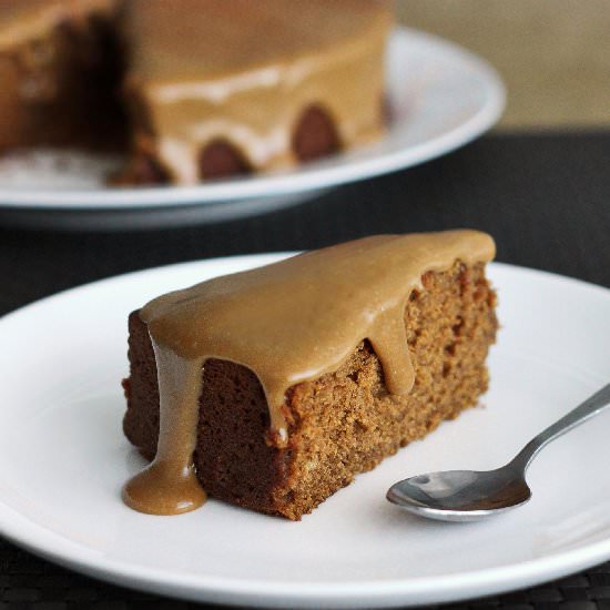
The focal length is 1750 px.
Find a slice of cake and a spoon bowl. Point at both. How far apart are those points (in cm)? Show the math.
Slice of cake: at (306, 370), depth ≈ 45.0 cm
Spoon bowl: at (460, 494), depth ≈ 46.1 cm
Difference in the image plane ≈ 5.2 cm
Depth difference = 46.1 - 45.0 = 1.1 cm
Total distance = sqrt(difference in the image plane^2 + depth difference^2) = sqrt(5.2^2 + 1.1^2) = 5.3 cm
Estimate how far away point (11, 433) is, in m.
0.492
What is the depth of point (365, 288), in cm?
47.6
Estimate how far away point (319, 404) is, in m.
0.468
